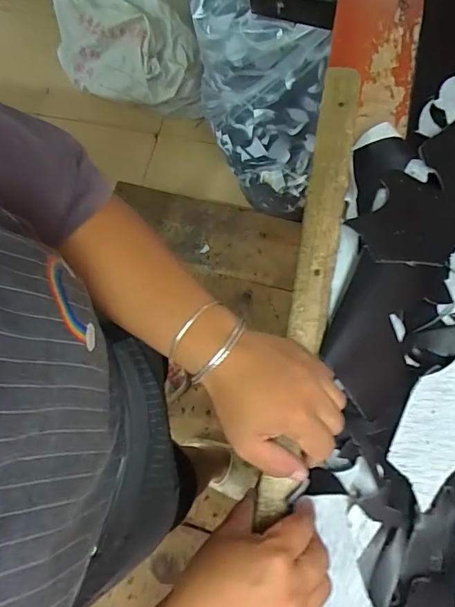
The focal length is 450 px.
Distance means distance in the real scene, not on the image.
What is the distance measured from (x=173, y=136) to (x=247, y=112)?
53.0 centimetres

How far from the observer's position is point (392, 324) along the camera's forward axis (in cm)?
42.9

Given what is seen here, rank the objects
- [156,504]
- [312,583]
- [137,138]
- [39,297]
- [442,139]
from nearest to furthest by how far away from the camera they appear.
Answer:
1. [39,297]
2. [312,583]
3. [442,139]
4. [156,504]
5. [137,138]

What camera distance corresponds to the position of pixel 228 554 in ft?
1.10

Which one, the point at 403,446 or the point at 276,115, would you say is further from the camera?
the point at 276,115

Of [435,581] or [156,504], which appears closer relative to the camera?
[435,581]

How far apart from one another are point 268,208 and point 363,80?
2.831ft

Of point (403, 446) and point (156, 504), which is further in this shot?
point (156, 504)

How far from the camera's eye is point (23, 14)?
1558 millimetres

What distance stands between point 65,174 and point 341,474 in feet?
1.09

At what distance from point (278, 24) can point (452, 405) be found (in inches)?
25.95

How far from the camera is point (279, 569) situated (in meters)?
0.32

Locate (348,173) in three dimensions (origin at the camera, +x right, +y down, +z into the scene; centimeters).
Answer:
(12.9, -13.8, 45.1)

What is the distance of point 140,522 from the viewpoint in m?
0.61

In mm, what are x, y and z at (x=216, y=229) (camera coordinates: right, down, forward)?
(-35, -246, 1446)

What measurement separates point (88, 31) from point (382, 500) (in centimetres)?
148.4

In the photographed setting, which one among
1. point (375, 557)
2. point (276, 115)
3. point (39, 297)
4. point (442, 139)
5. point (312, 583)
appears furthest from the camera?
point (276, 115)

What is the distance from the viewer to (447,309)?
1.476 ft

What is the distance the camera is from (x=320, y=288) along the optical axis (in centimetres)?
41.7

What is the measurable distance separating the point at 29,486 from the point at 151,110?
1537 millimetres

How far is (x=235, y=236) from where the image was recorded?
1.42 m

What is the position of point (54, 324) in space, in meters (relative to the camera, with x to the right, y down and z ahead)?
(-0.092, 0.009, 0.253)

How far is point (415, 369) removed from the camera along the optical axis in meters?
0.42
